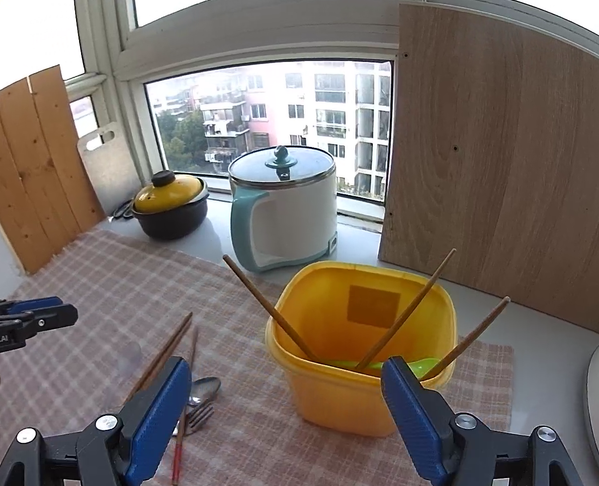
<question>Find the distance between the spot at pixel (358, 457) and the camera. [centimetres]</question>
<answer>About 24.5 centimetres</answer>
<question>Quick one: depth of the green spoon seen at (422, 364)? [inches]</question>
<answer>About 8.5 inches</answer>
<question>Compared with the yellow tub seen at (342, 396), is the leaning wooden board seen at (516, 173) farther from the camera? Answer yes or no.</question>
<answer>Yes</answer>
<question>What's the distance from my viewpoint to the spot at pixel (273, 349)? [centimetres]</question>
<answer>About 20.8 centimetres</answer>
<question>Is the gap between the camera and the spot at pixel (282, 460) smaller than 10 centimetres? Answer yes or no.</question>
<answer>No</answer>
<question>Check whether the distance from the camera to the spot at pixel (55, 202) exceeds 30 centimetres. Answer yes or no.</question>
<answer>Yes</answer>
